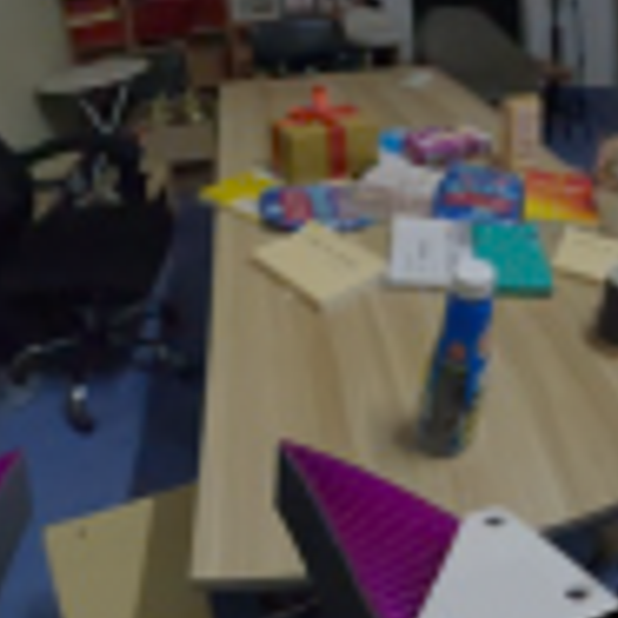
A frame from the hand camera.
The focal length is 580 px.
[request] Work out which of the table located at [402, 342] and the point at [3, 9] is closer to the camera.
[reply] Should be the table located at [402, 342].
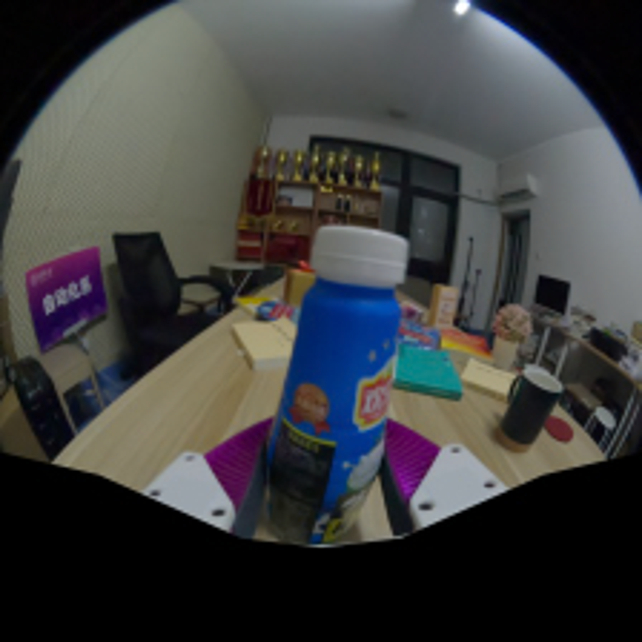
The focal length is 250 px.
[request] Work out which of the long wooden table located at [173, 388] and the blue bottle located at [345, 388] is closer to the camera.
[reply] Should be the blue bottle.
